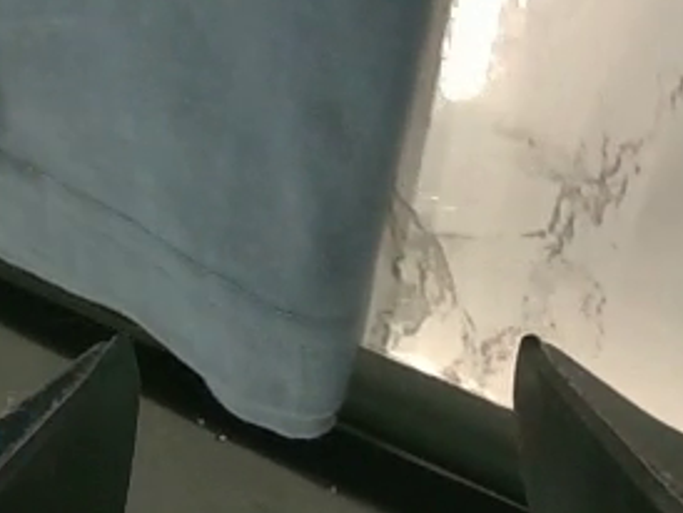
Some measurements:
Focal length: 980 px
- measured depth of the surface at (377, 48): 164 mm
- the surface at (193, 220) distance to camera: 191 mm
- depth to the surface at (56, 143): 208 mm
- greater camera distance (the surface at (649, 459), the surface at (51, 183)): the surface at (51, 183)
